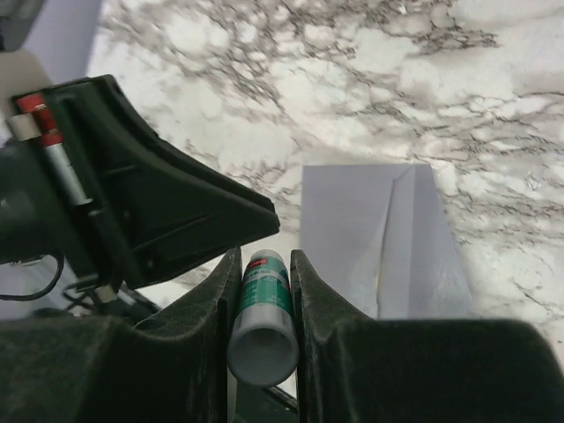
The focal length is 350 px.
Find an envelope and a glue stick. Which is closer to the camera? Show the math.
Envelope: at (376, 240), depth: about 32.5 cm
Glue stick: at (263, 344), depth: about 9.8 cm
Depths: 9.8 < 32.5
Closer: glue stick
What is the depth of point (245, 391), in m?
0.391
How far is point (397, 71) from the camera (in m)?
0.320
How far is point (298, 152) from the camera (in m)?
0.366
